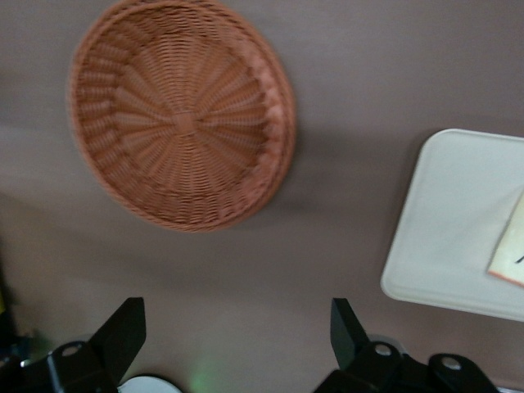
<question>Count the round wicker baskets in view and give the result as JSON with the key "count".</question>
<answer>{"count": 1}</answer>
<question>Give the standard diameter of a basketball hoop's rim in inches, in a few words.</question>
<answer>18 inches</answer>
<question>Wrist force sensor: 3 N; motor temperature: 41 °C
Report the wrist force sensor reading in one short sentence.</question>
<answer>The wrist force sensor reads 3 N.</answer>
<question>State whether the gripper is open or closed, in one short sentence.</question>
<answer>The gripper is open.</answer>
<question>How far is the tray located at x=458, y=220 from my fingertips in centimetres? Just the number.</question>
<answer>40.2</answer>
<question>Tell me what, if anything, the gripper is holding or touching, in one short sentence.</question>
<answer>The gripper isn't holding or touching anything.</answer>
